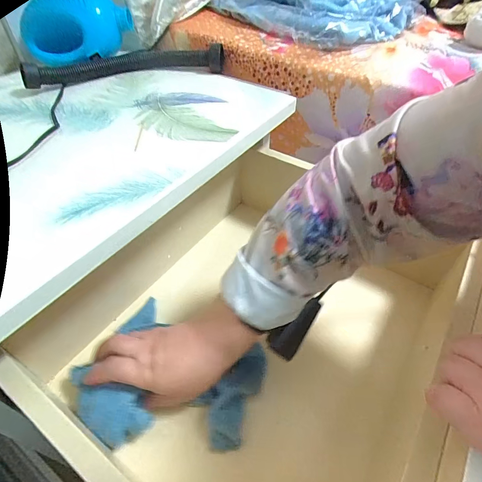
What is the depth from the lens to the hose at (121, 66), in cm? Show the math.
Opposite edges: (20, 75), (225, 57)
Physical size across the view ≈ 31.5 cm
Size in pixels = √((225 − 20)² + (75 − 57)²) = 206 px
Focal length ≈ 330 px
Distance = focal length × physical size / size in pixels = 330 × 31.5 / 206 = 50.5 cm
